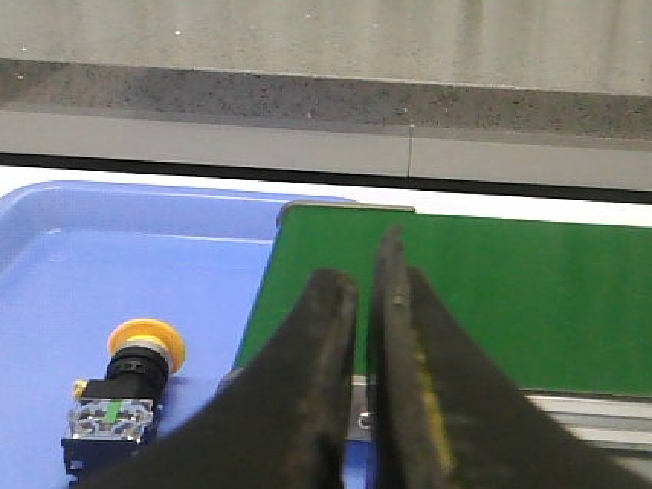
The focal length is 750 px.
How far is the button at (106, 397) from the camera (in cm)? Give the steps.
True size: about 4.3 cm
Edge pixels: (74, 385), (159, 417)
Apparent size = sqrt((159 - 74)^2 + (417 - 385)^2) = 91 px
Depth = focal length * true size / apparent size = 750 * 4.3 / 91 = 35.4 cm
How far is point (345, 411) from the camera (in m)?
0.096
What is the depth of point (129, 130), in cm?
62.9
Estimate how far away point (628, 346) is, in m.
0.331
